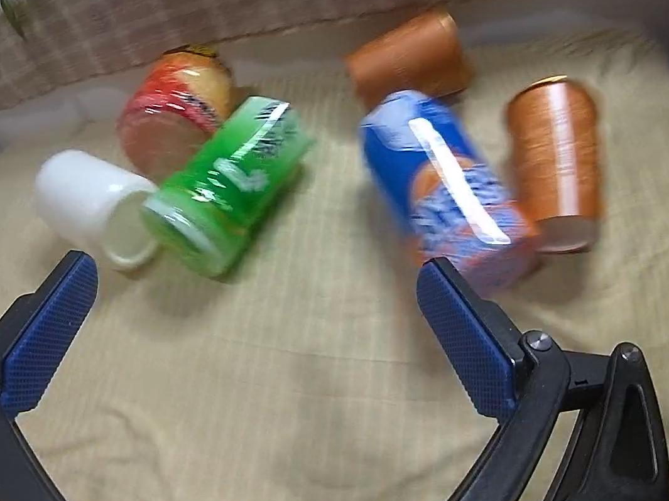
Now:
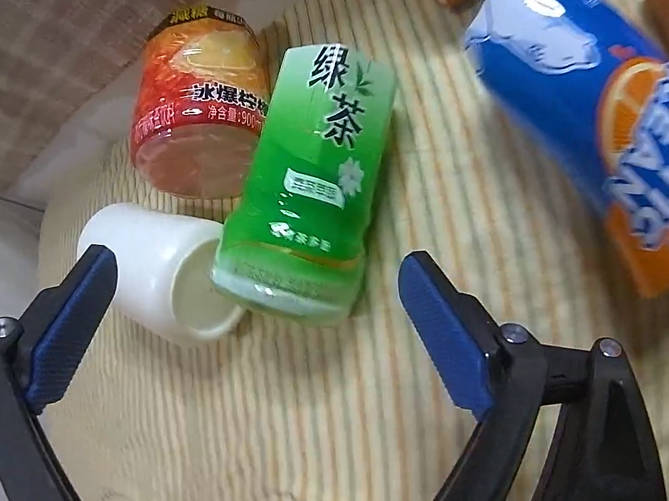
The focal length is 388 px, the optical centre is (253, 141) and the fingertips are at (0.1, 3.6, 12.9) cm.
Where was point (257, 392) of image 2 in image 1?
[128, 323]
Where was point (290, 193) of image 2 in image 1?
[217, 171]
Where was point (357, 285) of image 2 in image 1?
[237, 250]
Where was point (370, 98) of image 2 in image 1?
[291, 142]
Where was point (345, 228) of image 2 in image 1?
[243, 206]
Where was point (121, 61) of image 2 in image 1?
[135, 61]
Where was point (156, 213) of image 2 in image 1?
[113, 165]
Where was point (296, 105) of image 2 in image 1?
[242, 126]
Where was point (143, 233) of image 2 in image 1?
[97, 172]
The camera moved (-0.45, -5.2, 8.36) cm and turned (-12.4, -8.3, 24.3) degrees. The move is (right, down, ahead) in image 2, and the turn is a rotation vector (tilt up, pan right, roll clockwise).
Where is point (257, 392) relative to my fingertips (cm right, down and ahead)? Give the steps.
Same point in image 1: (128, 323)
Lens distortion: too large to triangulate
Depth ≈ 18.7 cm
Right of the camera ≈ 0.2 cm
Down from the camera ≈ 14.3 cm
Offset = (right, down, depth) - fingertips = (0.2, 14.3, 18.7) - (0.1, 3.6, 12.9) = (0.1, 10.7, 5.8) cm
Between the fingers? no
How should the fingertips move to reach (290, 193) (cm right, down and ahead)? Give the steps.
Same point in image 1: (217, 171)
Lens distortion: small
Corrected for the turn = (217, 171) rotated by (12.4, 8.3, -24.3) degrees = (270, 89)
Disparity in y = 89 - 193 = -104 px
Pixels from centre = 89 - 141 = -52 px
Depth = (focal length * move down - pixels from centre * move ahead) / disparity = (388 * (-5.2) - (-52) * 8.36) / (-104) = (-2017.6 - (-434.72)) / (-104) = -1582.88 / (-104) = 15.2 cm
Right of the camera = (x - centre x) * depth / focal length = (290 - 253) * 15.2 / 388 = 1.4 cm
Down from the camera = (y - centre y) * depth / focal length = (193 - 141) * 15.2 / 388 = 2.0 cm
Offset = (right, down, depth) - fingertips = (1.4, 2.0, 15.2) - (0.1, 3.6, 12.9) = (1.3, -1.6, 2.3) cm
Between the fingers? no
